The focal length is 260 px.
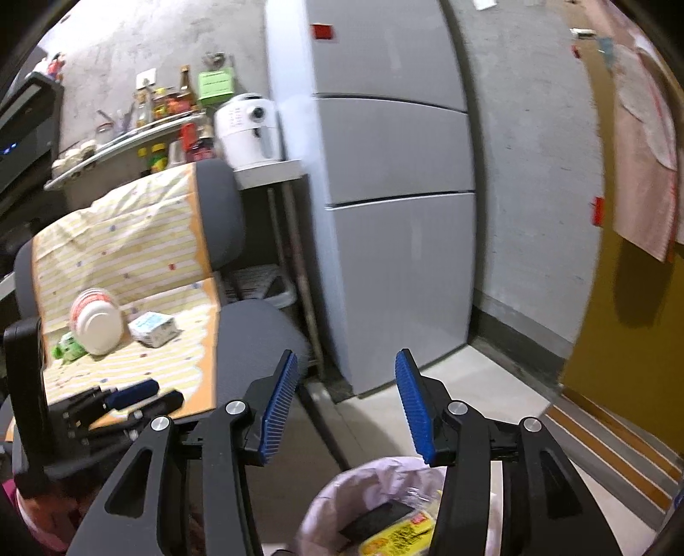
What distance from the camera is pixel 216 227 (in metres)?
0.534

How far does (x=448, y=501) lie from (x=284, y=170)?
28.33 inches

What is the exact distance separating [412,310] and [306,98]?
2.186 feet

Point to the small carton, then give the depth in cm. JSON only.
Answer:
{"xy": [153, 328], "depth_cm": 39.6}

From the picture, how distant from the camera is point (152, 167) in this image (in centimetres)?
71.7

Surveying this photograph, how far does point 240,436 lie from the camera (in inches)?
2.61

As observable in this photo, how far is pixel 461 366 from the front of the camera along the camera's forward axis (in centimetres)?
89.5

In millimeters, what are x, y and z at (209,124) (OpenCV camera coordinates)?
(-441, -546, 651)

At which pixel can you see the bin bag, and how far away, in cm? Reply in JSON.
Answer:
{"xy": [342, 492], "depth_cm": 32.6}

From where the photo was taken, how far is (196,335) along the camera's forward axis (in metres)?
0.430

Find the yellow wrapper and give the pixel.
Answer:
(400, 540)

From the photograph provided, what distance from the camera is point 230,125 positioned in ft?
2.249

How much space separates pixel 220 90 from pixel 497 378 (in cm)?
150.8

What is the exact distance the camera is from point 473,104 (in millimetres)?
672

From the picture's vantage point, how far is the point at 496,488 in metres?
0.446

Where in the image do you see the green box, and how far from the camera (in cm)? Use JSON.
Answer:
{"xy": [216, 84], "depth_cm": 69.6}

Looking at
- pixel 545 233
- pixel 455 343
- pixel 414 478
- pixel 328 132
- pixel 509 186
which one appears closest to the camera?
pixel 414 478

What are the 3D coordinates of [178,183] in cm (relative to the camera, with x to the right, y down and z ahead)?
(-39.1, -25.5, 49.4)

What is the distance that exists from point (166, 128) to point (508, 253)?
1326 millimetres

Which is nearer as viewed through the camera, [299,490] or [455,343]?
[299,490]

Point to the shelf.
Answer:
(124, 139)
